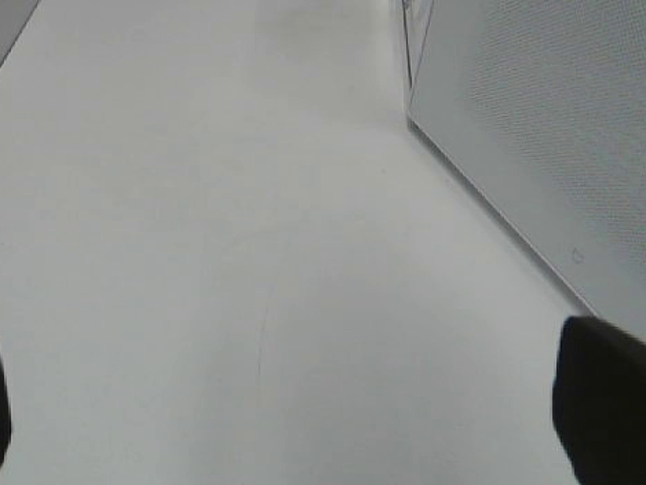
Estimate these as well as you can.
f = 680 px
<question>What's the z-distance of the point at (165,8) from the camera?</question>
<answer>I'd say 62.6 centimetres.</answer>
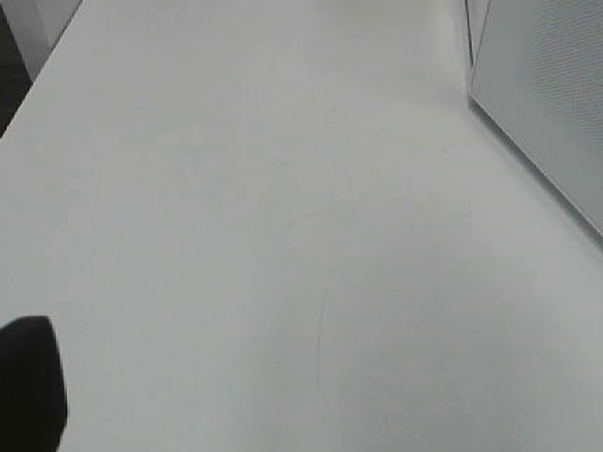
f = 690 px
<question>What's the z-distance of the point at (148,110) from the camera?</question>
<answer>I'd say 53.1 centimetres.</answer>
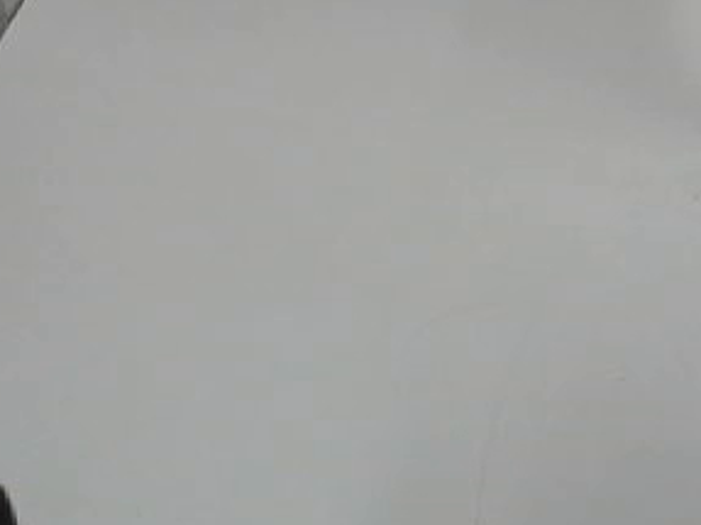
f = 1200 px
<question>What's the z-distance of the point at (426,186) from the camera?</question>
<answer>I'd say 50.8 centimetres.</answer>
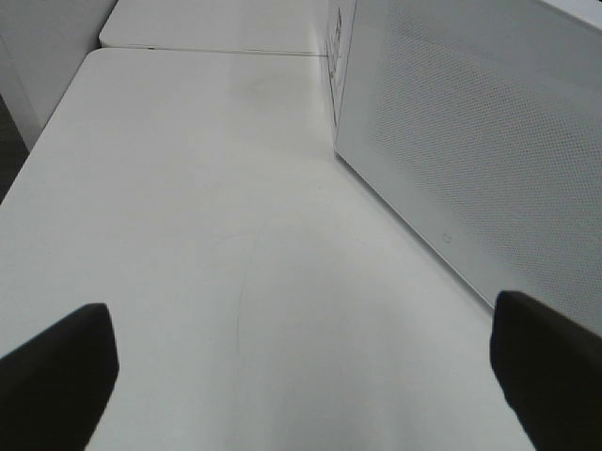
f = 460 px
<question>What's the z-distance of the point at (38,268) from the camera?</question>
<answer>I'd say 41.5 centimetres.</answer>
